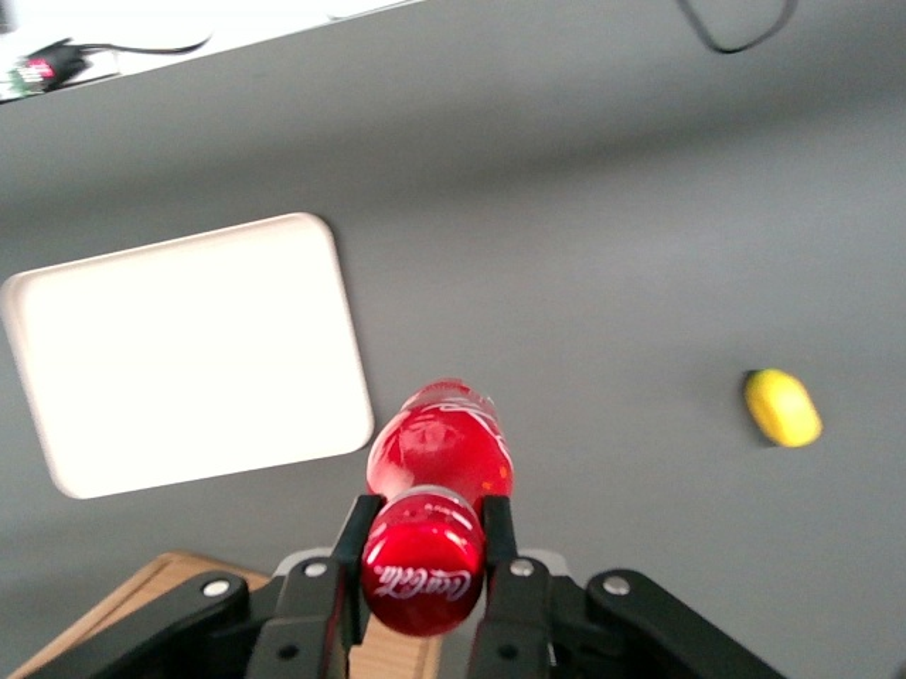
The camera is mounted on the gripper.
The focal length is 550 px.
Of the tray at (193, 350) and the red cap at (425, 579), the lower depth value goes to the red cap.
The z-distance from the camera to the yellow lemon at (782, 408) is 53.5 cm.
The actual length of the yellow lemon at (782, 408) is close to 8.5 cm.
